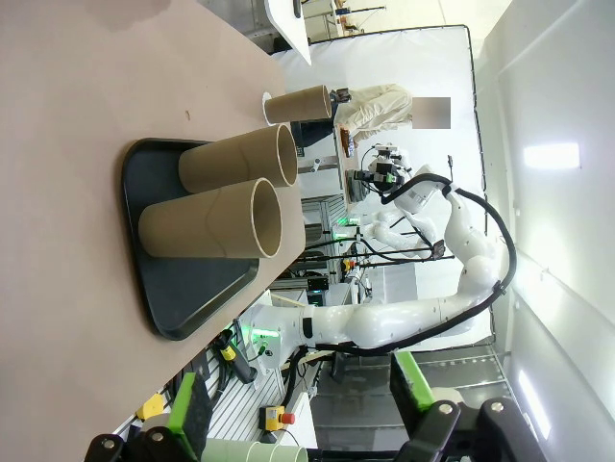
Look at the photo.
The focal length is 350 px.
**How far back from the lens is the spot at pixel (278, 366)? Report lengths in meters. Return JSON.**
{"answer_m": 0.973}

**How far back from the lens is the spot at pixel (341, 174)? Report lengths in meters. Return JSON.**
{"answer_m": 2.220}

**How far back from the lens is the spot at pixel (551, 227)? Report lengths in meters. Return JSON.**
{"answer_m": 2.608}

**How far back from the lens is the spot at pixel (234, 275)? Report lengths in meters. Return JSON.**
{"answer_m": 0.643}

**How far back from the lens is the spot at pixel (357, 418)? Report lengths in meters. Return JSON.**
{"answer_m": 3.370}

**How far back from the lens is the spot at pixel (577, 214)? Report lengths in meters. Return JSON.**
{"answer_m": 2.128}

